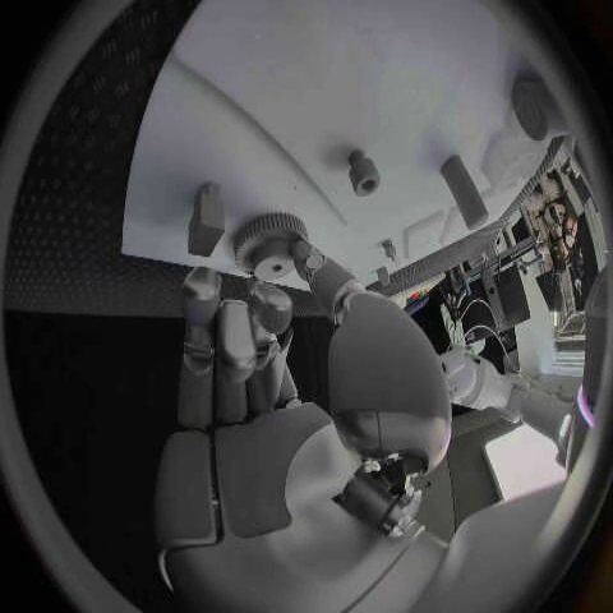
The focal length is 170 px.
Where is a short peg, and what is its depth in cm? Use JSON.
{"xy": [363, 170], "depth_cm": 6.2}
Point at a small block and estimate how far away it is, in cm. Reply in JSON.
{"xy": [206, 216], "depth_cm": 6.6}
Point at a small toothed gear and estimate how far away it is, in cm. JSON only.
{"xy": [271, 242], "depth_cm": 11.6}
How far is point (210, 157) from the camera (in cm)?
6.1
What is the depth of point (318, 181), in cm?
7.8
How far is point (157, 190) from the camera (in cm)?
6.2
